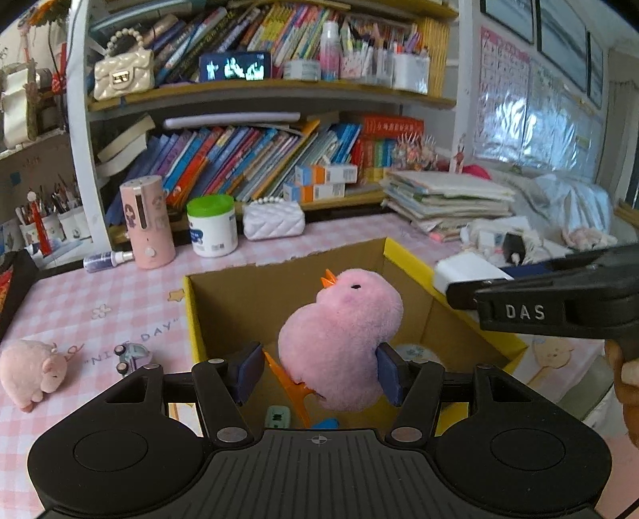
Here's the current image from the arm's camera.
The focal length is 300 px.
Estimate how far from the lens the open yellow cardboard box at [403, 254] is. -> 13.2 inches
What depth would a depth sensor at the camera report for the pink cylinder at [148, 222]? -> 18.2 inches
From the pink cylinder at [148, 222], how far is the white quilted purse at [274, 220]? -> 9.8 inches
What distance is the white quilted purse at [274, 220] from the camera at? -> 23.1 inches
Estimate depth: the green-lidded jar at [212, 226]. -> 20.1 inches
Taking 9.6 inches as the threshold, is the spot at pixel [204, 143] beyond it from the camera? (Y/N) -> Y
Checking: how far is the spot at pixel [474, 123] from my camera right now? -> 44.1 inches
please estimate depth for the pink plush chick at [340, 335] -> 5.1 inches
